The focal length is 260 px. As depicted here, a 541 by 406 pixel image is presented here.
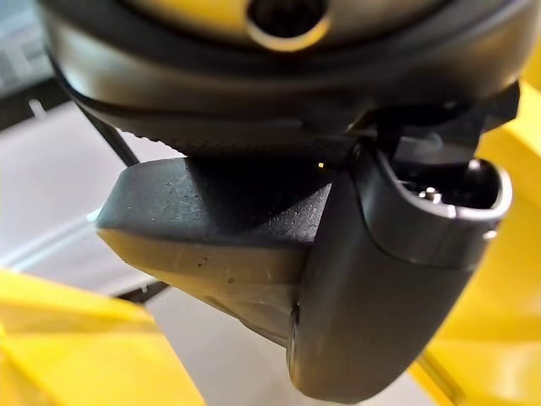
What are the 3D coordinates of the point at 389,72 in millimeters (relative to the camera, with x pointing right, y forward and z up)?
(19, 47, 25)

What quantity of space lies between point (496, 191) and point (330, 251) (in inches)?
1.54

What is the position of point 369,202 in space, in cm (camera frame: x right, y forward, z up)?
(1.9, 5.7, 0.2)

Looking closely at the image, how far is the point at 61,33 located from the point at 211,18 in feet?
0.10

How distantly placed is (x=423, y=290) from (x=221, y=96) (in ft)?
0.20

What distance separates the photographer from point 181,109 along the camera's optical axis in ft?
0.18

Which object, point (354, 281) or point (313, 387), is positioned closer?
point (354, 281)

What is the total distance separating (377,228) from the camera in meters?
0.06

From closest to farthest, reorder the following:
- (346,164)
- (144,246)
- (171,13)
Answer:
1. (171,13)
2. (346,164)
3. (144,246)

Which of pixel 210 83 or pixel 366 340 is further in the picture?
pixel 366 340

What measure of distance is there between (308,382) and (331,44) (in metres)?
0.10

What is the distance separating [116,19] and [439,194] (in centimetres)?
7.1

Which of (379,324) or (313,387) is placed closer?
(379,324)

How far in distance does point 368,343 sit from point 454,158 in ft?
0.17

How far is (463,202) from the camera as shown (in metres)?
0.06

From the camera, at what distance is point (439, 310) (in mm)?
64

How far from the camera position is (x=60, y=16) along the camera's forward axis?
4.4 cm

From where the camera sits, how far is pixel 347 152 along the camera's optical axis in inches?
2.63

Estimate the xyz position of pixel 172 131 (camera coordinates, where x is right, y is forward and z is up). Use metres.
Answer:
(-0.026, 0.061, 0.019)

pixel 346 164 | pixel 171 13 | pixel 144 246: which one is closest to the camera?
pixel 171 13

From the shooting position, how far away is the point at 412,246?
56 millimetres

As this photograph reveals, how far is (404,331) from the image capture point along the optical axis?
0.07m

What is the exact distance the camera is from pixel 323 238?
6.8cm
